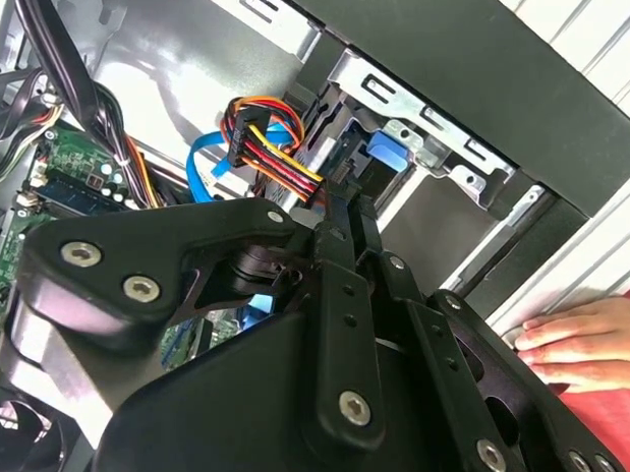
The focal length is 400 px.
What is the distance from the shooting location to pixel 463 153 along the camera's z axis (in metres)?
0.154

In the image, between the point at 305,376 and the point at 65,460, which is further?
the point at 65,460

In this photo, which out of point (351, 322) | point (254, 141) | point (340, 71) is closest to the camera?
point (351, 322)

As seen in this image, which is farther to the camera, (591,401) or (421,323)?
(591,401)

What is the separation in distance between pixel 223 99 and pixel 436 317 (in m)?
0.254

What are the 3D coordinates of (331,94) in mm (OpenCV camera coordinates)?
(9, -78, 219)

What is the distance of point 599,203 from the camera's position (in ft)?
0.530

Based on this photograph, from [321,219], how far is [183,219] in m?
0.052

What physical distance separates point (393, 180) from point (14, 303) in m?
0.140

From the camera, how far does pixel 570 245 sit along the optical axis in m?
0.388

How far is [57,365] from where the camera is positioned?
71 mm

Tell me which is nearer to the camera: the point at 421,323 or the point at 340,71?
the point at 421,323

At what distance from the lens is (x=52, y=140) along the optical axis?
11.42 inches

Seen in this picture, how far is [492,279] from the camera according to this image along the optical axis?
0.177 metres

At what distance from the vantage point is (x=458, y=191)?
0.238 meters

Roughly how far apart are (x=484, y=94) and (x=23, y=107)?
0.761 ft

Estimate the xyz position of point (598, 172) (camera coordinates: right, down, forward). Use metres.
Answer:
(0.111, -0.025, 0.155)

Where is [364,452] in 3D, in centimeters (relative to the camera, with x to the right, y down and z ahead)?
(0.8, 3.3, 6.2)

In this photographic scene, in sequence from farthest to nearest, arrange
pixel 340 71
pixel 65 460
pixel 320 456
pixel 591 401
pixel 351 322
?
pixel 591 401 → pixel 65 460 → pixel 340 71 → pixel 351 322 → pixel 320 456

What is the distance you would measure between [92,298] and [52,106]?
25.4 cm

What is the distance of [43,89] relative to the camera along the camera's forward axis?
24.3cm

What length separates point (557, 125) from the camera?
0.477 ft

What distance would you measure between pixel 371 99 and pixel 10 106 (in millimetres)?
199
